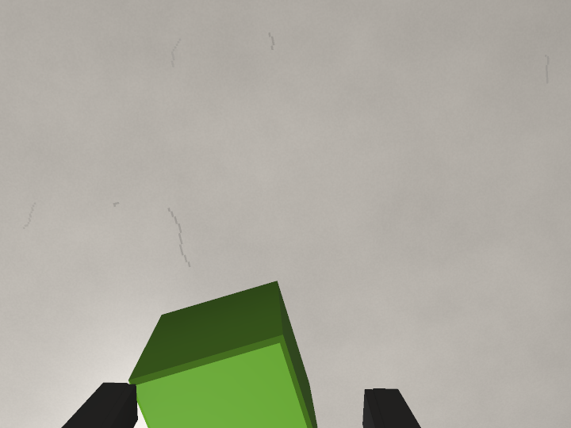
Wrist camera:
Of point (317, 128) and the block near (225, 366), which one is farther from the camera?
point (317, 128)
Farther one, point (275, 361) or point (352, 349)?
point (352, 349)
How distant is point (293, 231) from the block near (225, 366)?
0.060 metres
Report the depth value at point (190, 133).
0.160 metres
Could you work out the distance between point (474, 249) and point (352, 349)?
0.064 metres
